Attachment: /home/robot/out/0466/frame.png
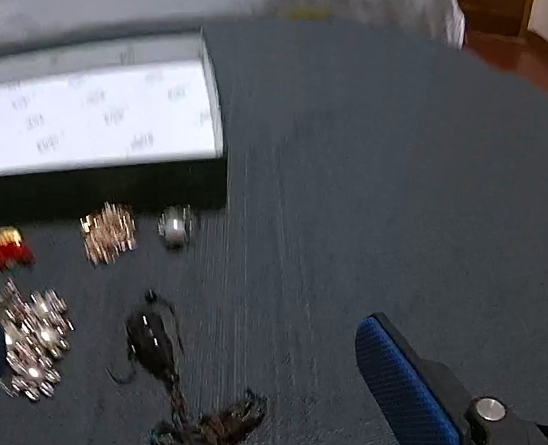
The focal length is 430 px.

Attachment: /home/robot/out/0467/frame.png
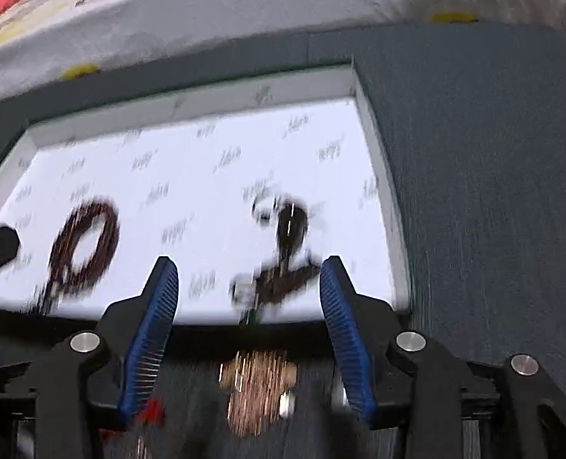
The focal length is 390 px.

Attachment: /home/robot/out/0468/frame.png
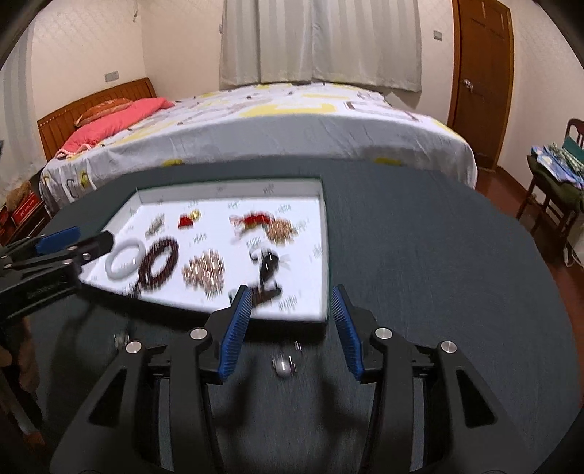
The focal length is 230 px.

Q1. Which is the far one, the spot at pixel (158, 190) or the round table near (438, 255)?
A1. the spot at pixel (158, 190)

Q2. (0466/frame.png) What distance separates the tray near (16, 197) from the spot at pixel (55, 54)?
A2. ~20.9 cm

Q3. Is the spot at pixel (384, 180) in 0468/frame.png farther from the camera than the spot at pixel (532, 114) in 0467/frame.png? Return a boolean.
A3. true

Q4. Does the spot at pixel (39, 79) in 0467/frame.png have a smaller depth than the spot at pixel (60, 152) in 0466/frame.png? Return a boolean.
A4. false

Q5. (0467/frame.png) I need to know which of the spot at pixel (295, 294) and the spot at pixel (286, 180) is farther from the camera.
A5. the spot at pixel (286, 180)

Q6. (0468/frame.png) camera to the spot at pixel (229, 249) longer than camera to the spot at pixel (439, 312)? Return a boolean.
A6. true

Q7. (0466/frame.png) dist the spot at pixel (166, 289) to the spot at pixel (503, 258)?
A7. ~20.4 cm

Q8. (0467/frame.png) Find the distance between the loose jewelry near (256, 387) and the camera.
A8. ~16.8 cm

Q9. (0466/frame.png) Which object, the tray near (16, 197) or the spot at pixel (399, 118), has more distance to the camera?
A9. the spot at pixel (399, 118)

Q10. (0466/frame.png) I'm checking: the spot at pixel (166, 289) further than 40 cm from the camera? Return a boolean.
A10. false

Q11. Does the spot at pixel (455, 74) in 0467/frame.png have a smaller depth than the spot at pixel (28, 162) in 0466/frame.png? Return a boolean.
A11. false

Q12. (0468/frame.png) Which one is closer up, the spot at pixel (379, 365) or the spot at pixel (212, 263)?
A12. the spot at pixel (379, 365)

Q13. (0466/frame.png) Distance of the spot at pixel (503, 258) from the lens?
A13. ~24.3 cm

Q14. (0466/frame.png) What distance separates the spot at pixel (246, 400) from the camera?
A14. ~17.0 cm

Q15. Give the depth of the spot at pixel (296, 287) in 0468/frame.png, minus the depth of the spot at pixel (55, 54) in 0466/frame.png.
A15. -15.0 cm

